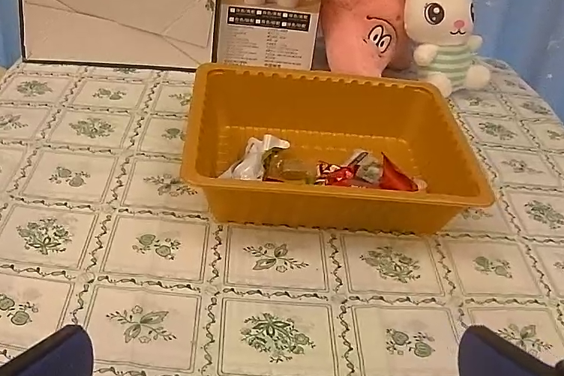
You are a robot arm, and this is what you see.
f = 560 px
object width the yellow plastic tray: 27.4 cm
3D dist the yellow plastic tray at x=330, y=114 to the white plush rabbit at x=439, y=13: 23.6 cm
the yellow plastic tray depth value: 62.6 cm
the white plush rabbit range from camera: 70.8 cm
